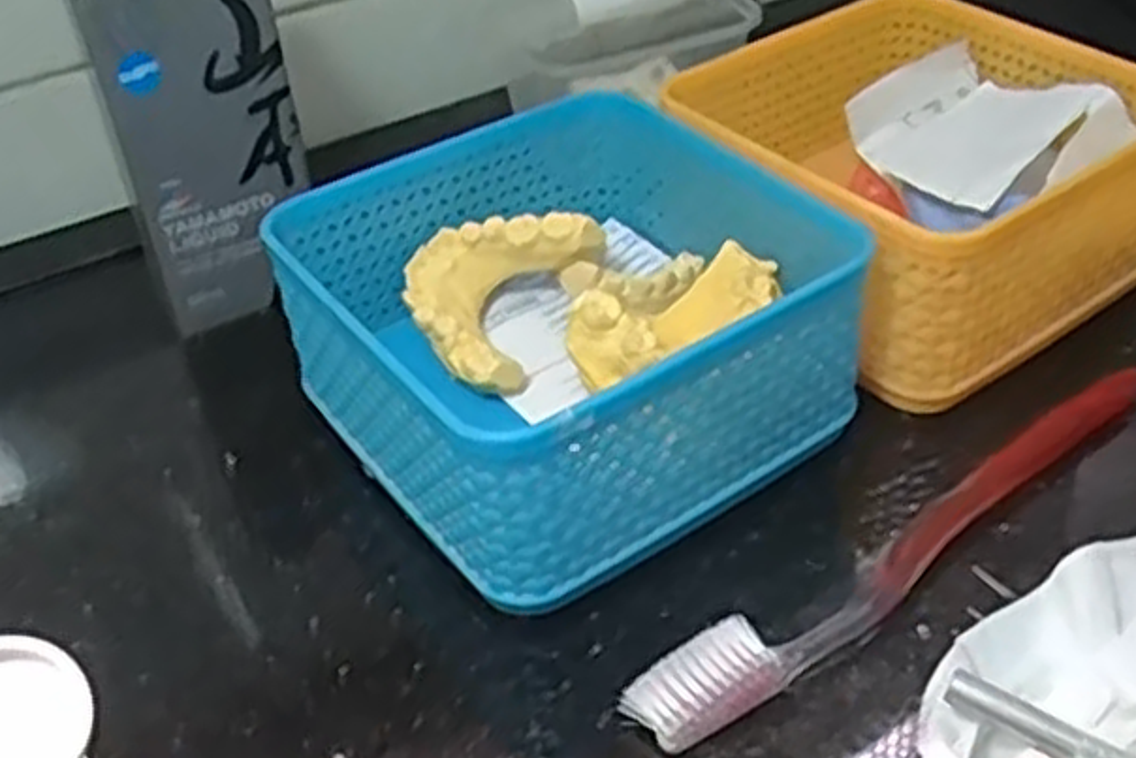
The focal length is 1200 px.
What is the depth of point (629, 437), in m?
0.32
